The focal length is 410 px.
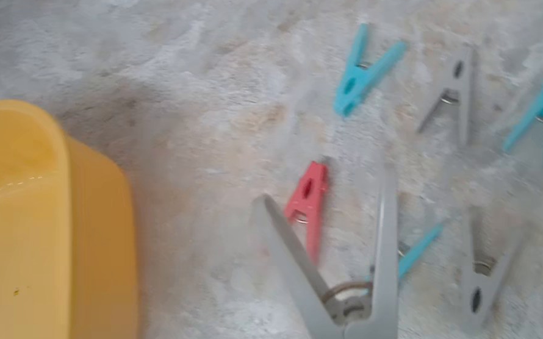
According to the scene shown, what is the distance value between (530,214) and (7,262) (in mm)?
318

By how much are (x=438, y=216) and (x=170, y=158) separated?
17.5cm

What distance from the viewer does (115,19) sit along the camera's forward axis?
343mm

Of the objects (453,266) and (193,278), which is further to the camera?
(193,278)

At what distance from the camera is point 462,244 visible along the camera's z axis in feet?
0.671

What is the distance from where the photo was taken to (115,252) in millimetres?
245

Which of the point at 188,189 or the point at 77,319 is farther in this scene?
the point at 188,189

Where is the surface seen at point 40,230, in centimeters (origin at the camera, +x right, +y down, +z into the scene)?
(-14.0, 3.4, 30.6)

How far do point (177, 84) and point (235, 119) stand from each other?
0.054 m

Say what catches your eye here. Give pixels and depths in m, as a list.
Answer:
- grey peg [363, 329]: 0.085 m
- blue peg [419, 248]: 0.205 m
- red peg [309, 205]: 0.232 m

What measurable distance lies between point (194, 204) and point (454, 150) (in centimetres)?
16.1

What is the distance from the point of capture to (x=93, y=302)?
0.222 meters

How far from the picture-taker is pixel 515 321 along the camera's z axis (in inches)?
7.36

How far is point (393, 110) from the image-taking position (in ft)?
0.776

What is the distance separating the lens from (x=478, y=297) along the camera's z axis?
0.194 meters

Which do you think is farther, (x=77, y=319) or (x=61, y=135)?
(x=61, y=135)

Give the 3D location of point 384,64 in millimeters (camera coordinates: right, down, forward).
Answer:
(68, -58, 235)

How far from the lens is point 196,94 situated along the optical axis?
0.296m
